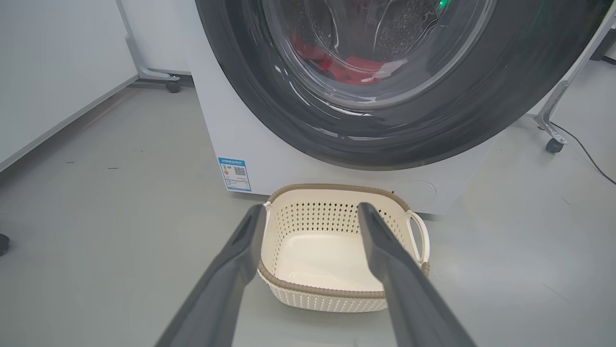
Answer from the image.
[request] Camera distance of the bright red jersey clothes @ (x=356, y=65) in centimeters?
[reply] The depth is 38.2 cm.
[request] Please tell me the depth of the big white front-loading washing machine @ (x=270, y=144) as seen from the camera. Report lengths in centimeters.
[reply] The big white front-loading washing machine @ (x=270, y=144) sits about 48.2 cm away.
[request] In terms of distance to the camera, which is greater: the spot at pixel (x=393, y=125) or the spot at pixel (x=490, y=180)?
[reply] The more distant is the spot at pixel (x=490, y=180).
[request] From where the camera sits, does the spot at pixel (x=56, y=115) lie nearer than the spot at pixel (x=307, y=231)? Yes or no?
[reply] No
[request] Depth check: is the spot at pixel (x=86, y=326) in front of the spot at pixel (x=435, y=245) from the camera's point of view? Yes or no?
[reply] Yes
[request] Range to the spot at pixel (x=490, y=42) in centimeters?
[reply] The spot at pixel (x=490, y=42) sits about 29.7 cm away.
